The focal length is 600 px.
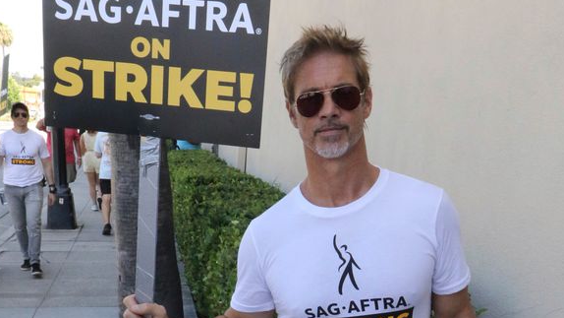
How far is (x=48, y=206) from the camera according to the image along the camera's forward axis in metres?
9.89

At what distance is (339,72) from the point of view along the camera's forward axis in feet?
6.25

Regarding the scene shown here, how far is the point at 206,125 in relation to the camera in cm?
304

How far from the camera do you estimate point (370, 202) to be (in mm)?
1835

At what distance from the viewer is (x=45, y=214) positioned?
12299 mm

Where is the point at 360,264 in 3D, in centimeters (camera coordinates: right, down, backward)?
(23, 31, -174)

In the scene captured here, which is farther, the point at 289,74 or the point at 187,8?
the point at 187,8

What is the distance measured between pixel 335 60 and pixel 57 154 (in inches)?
394

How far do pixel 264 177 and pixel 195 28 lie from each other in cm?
651

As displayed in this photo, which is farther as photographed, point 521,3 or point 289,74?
point 521,3

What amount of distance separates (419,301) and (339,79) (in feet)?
2.39

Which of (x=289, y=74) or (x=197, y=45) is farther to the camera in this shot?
(x=197, y=45)

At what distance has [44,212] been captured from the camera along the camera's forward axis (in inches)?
491

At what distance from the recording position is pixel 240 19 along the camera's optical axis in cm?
328

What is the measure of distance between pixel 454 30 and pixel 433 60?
295mm

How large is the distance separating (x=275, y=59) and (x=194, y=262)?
415 cm

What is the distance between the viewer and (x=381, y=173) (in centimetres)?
192

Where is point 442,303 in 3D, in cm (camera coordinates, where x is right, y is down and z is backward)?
(50, 45, -184)

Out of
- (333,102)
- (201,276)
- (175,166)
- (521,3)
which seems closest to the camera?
(333,102)

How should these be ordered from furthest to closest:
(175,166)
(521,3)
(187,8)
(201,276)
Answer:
(175,166) > (201,276) > (187,8) > (521,3)

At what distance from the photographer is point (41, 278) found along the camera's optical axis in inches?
296

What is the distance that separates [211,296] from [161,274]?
0.68m

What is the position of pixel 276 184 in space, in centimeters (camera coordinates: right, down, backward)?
(-7, 36, -833)
